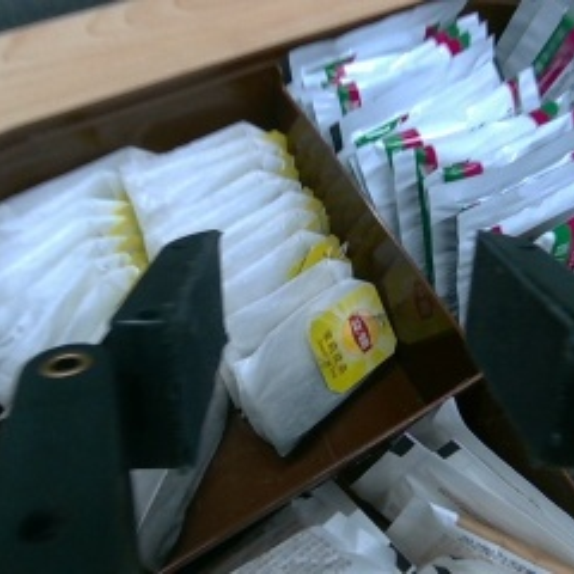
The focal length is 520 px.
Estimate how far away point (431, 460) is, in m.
0.135
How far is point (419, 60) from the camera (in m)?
0.187
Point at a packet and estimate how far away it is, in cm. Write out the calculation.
Pixel: (319, 352)
Opposite edges: (251, 419), (376, 300)
Size in the image = sqrt((376 - 251)**2 + (419 - 300)**2) = 173 px
Physical size ~ 5.6 cm
Depth = focal length * physical size / size in the image = 520 * 5.6 / 173 = 16.8 cm
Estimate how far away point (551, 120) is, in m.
0.182
